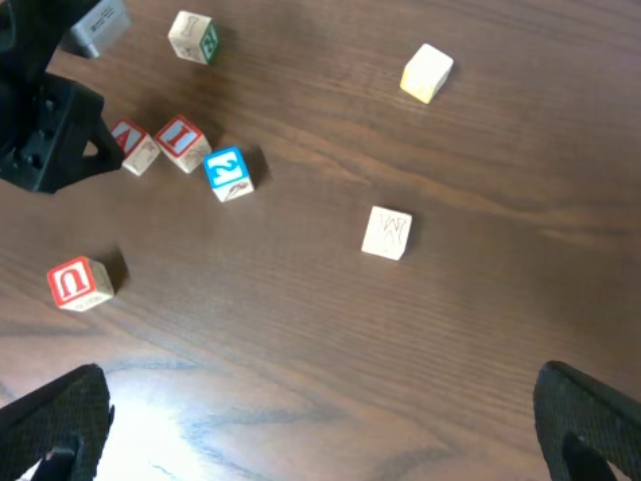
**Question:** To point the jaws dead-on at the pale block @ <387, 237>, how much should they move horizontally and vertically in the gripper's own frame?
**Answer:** To line the gripper up with the pale block @ <387, 237> in its own frame, it should move 52 millimeters right and 64 millimeters down.

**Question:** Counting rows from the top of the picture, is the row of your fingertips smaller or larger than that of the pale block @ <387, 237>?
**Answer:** The row number is larger for the fingertips.

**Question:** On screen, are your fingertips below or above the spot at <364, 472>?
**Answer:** The fingertips appear above the spot at <364, 472> in the picture.

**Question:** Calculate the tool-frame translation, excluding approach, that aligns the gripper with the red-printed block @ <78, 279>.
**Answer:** The sideways and vertical offset from the gripper's axis to the red-printed block @ <78, 279> is 176 millimeters left and 91 millimeters down.

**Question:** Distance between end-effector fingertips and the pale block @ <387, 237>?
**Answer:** The distance separating the pale block @ <387, 237> from the fingertips is 238 millimeters.

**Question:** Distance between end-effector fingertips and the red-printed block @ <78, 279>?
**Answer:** The distance separating the red-printed block @ <78, 279> from the fingertips is 285 millimeters.

